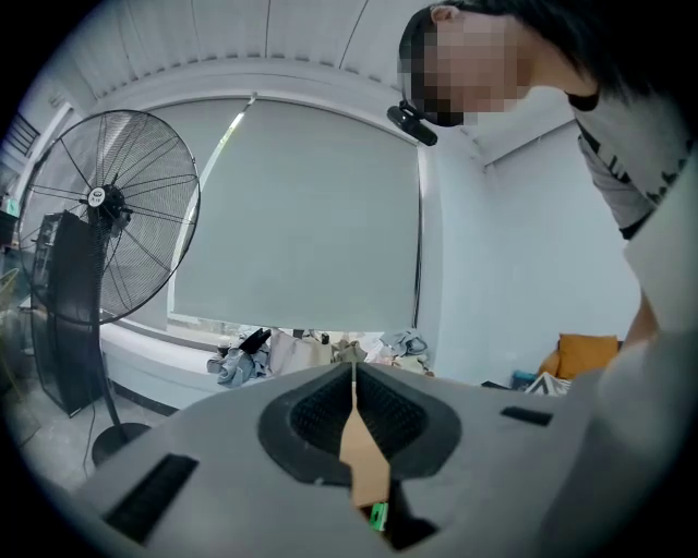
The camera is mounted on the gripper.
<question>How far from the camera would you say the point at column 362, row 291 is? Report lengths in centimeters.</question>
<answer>117.8 cm</answer>
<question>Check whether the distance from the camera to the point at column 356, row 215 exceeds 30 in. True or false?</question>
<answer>true</answer>
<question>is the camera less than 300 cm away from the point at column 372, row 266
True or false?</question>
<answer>true</answer>
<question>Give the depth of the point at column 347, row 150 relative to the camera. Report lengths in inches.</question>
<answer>47.4 in</answer>
